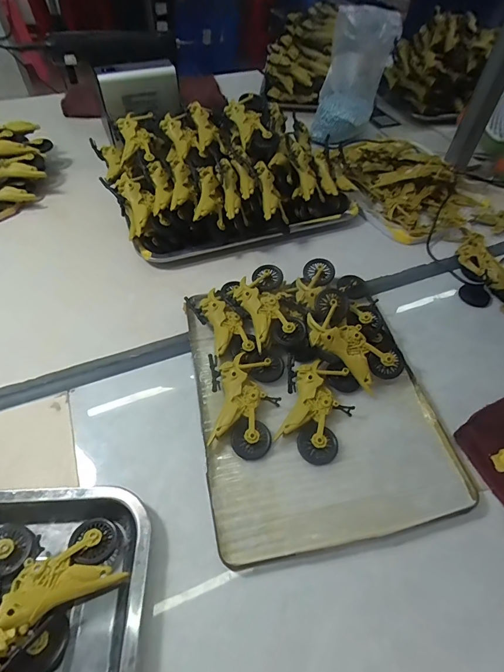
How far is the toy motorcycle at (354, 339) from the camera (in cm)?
41.6
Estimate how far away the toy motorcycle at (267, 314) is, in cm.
45.0
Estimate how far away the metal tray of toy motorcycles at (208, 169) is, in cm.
57.0
